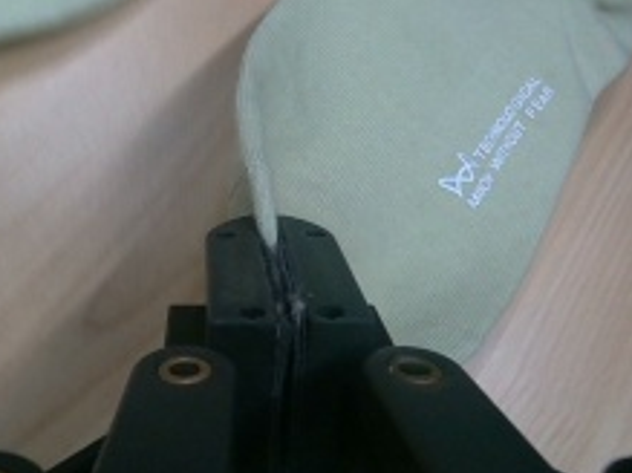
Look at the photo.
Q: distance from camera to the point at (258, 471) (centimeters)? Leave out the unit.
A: 8
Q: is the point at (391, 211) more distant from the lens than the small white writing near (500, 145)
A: no
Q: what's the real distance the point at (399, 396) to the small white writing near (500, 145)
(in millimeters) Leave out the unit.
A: 76
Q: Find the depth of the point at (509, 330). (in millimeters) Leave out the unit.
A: 163
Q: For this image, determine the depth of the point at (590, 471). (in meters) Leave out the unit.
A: 0.16
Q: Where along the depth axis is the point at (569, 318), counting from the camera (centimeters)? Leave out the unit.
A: 17
